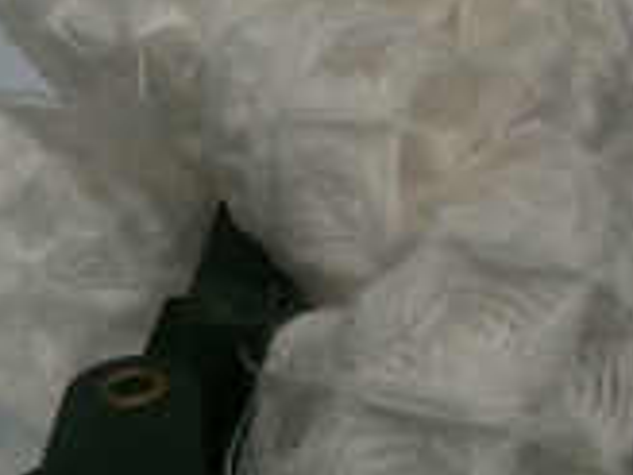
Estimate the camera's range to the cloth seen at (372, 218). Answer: approx. 7.7 centimeters
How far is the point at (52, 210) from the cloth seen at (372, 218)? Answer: approx. 5.5 centimeters
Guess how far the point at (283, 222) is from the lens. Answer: approx. 8.2 centimeters
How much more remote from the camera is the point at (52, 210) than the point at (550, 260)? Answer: approx. 4.5 centimeters
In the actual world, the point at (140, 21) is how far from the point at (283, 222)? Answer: approx. 3.0 centimeters
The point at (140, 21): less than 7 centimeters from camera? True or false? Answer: false
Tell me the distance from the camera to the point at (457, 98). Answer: approx. 8.2 centimeters
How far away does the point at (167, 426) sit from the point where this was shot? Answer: approx. 6.8 centimeters
